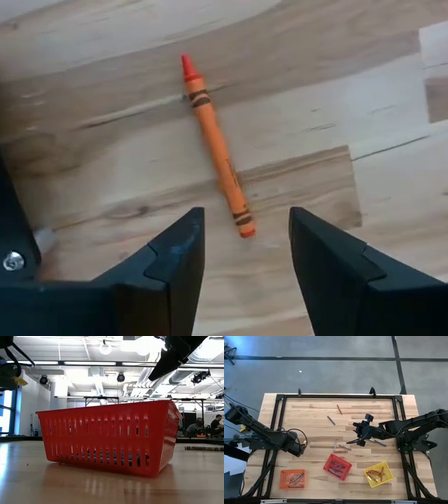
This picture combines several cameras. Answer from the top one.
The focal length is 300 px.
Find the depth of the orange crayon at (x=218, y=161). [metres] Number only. 0.145
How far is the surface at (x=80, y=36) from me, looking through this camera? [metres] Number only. 0.141
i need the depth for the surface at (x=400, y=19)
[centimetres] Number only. 13.5
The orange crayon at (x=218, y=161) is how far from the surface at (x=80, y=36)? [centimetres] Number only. 8.7
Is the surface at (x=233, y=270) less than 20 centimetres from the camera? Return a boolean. true
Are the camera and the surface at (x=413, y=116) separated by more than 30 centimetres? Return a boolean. false
